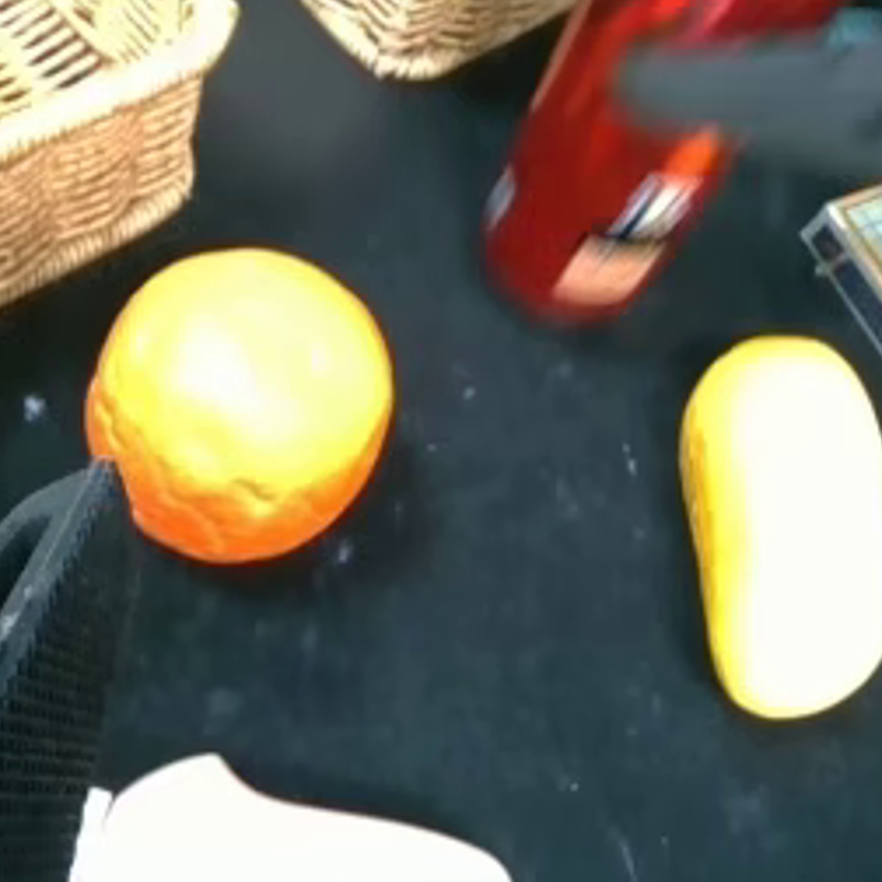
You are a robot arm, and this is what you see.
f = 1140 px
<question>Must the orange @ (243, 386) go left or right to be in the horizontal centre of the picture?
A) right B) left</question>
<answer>A</answer>
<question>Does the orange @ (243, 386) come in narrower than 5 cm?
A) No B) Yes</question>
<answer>A</answer>
